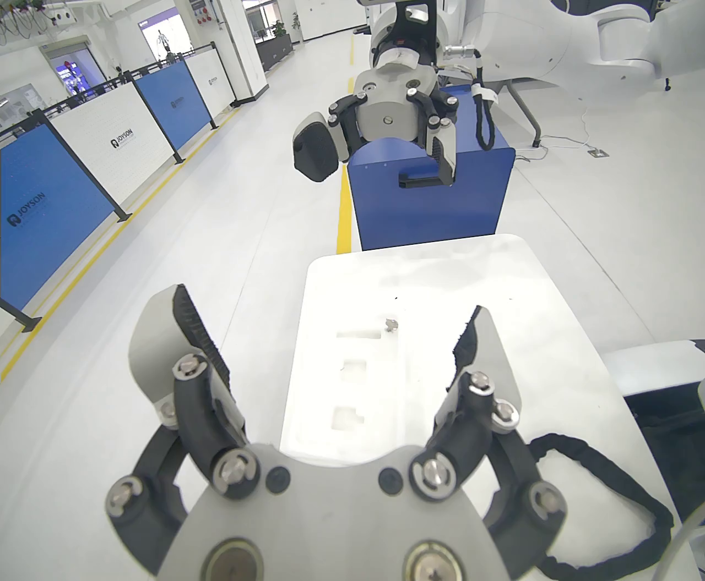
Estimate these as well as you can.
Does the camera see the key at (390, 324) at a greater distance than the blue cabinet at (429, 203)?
no
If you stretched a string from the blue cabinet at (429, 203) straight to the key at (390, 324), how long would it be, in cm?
approx. 38.3cm
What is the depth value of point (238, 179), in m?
approx. 2.868m
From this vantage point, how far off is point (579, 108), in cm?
approx. 242.0cm
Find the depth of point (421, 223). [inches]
approx. 30.5in
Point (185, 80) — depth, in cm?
approx. 383.4cm
